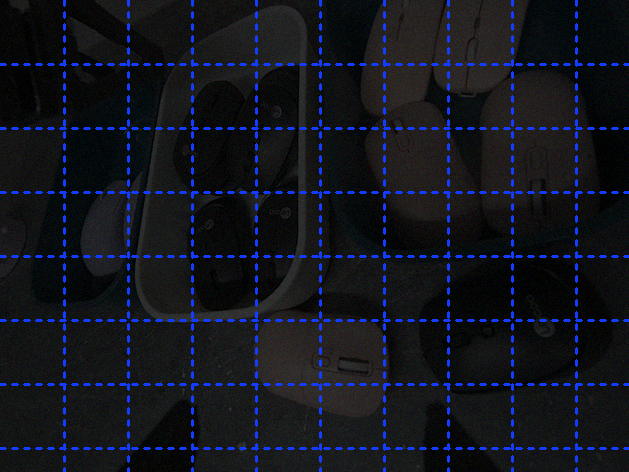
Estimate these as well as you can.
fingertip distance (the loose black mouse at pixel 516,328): 146 millimeters
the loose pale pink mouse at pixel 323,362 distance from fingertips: 147 millimeters
